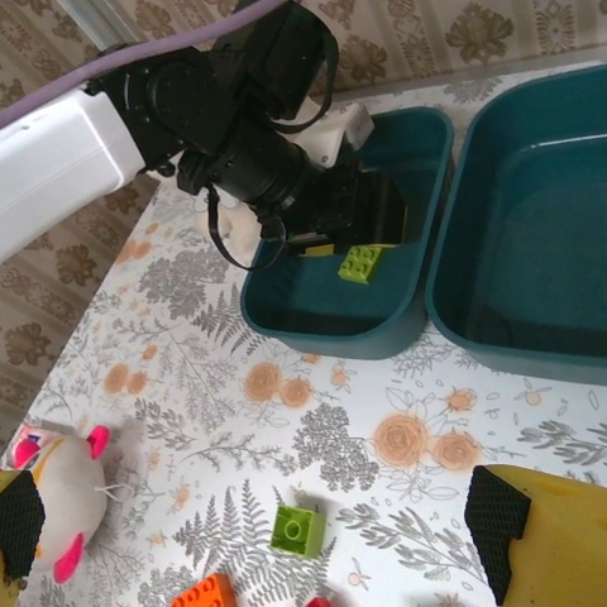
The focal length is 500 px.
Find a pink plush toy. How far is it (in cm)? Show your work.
Pixel: (63, 464)
Endpoints: (59, 435), (79, 561)
Apparent size = sqrt((79 - 59)^2 + (561 - 435)^2) = 128 px
True size: about 12.4 cm
Distance = focal length * true size / apparent size = 500 * 12.4 / 128 = 48.4 cm
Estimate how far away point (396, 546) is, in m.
0.343
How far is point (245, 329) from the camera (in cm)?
52.8
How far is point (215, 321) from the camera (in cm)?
55.8
